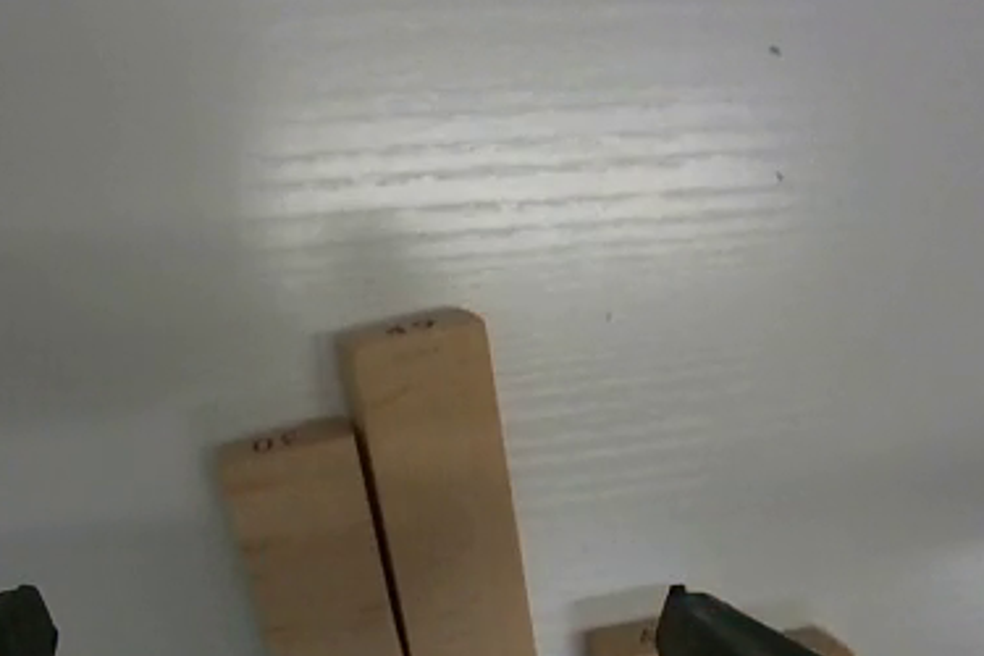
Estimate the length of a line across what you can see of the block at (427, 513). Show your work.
Actual span ~ 2.4 cm
Edges: (382, 524), (510, 494)
Span in the image = sqrt((510 - 382)**2 + (524 - 494)**2) = 131 px
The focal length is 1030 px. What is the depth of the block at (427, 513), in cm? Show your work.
Distance from the camera = focal length * actual span / span in the image = 1030 * 2.4 / 131 = 18.9 cm
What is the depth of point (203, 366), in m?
0.186
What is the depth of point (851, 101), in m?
0.193
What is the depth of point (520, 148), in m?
0.184
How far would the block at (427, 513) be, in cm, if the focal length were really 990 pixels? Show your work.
Distance from the camera = focal length * actual span / span in the image = 990 * 2.4 / 131 = 18.1 cm
